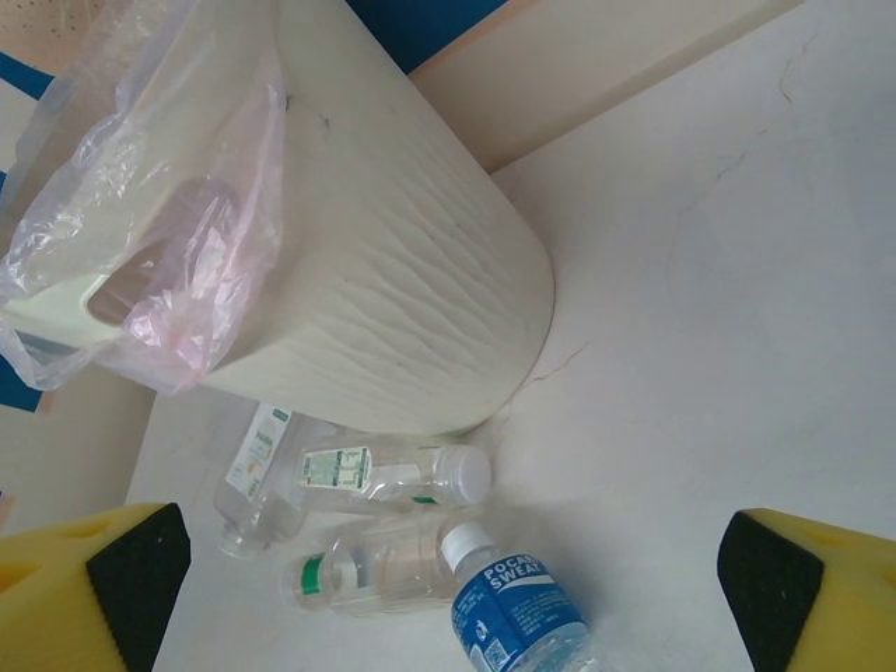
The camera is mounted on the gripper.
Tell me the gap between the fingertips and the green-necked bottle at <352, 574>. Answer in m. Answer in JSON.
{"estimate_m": 0.32}

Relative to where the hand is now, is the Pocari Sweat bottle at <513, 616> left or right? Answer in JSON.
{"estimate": "right"}

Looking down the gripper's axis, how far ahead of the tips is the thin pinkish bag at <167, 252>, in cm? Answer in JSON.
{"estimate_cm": 14}

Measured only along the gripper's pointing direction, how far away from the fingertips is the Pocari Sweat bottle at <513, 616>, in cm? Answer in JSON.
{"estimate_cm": 12}

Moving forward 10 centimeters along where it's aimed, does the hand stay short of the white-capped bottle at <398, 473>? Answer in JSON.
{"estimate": true}

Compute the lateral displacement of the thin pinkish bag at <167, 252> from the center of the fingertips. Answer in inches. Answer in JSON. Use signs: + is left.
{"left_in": 4}

